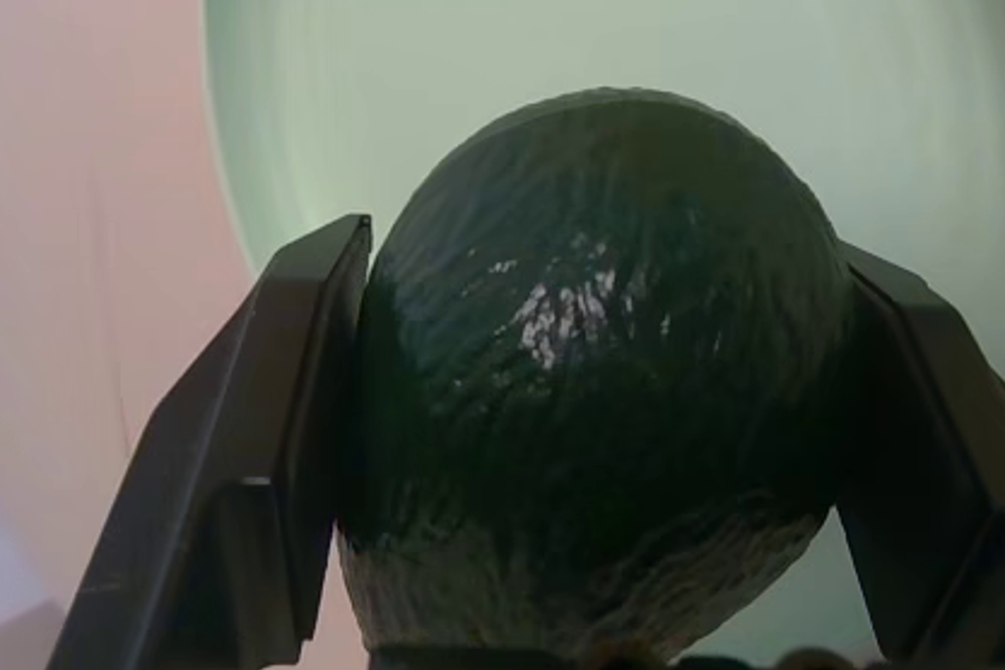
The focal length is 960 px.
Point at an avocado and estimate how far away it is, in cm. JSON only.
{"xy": [598, 422], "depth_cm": 8.5}
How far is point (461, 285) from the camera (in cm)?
9.1
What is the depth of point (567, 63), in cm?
17.5
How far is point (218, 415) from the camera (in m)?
0.083
